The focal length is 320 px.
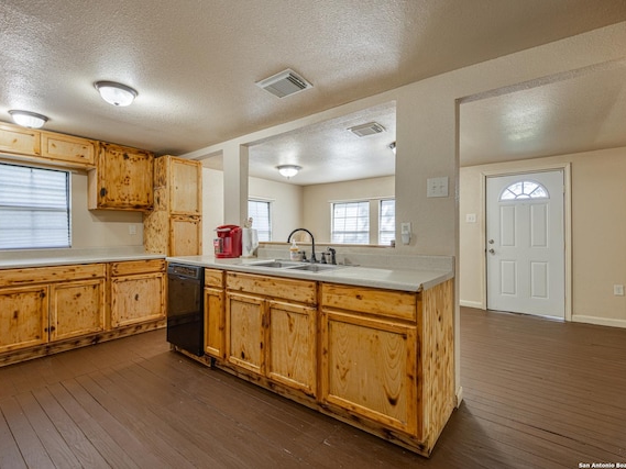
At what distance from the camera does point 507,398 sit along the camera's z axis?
2.18 meters

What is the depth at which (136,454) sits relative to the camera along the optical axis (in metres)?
1.69

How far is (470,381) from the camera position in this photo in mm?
2430

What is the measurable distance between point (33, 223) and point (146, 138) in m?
1.50

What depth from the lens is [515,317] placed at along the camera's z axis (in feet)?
13.7

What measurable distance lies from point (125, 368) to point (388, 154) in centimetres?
394

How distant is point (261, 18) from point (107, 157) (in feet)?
9.91

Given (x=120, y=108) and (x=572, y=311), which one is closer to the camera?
(x=120, y=108)

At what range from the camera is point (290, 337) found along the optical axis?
2114 mm

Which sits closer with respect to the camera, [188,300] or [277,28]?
[277,28]

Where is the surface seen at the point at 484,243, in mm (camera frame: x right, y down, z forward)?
(2585, 133, 4696)

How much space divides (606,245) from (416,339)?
12.7 feet

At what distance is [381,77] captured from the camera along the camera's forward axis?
2218 mm

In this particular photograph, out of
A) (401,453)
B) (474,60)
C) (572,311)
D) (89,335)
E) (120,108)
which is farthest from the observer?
(572,311)

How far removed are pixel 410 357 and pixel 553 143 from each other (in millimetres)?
3509

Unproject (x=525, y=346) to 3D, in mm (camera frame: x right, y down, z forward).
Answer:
(2136, 1127, 3128)

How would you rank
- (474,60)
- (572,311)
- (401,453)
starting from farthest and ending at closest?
(572,311) > (474,60) > (401,453)

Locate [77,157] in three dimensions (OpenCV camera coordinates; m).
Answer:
(-2.59, -0.85, 3.56)

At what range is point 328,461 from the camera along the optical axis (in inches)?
63.3

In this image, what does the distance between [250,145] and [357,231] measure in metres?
3.63

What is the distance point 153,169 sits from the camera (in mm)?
4215

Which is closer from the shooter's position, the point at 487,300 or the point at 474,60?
the point at 474,60

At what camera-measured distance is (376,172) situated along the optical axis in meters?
5.91
